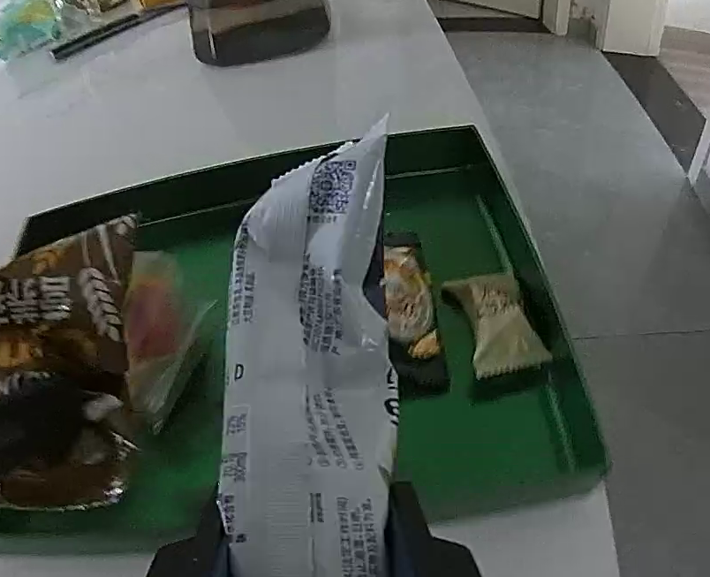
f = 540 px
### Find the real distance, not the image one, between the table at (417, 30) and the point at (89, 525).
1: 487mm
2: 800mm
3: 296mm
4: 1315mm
1

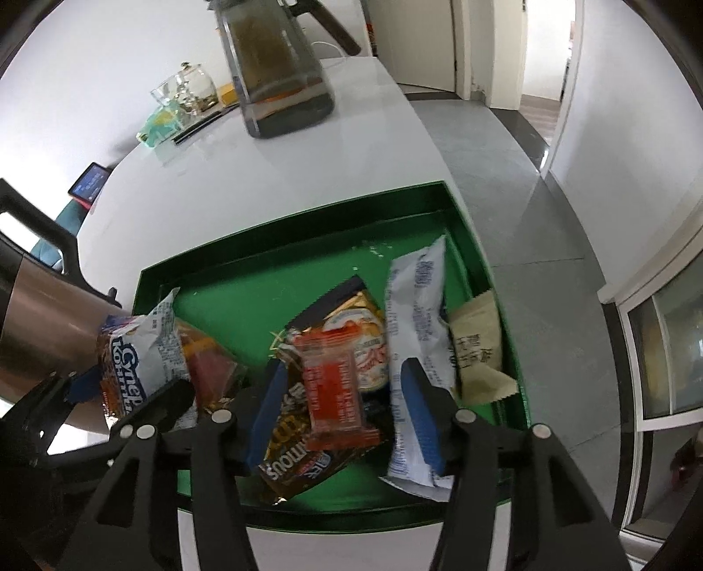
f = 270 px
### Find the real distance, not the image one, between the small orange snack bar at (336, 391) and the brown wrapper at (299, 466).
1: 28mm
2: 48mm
2

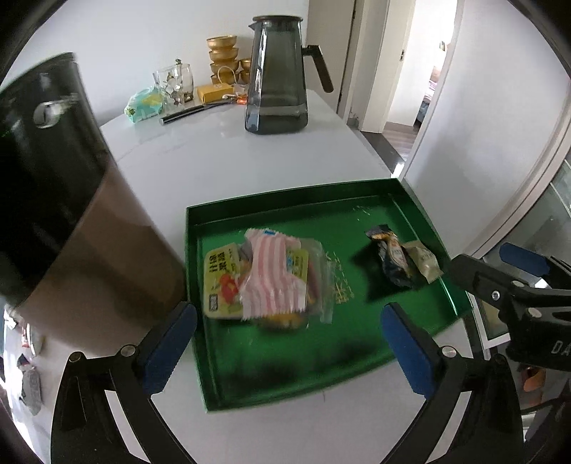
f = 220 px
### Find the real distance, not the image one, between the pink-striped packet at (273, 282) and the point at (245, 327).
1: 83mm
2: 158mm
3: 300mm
1

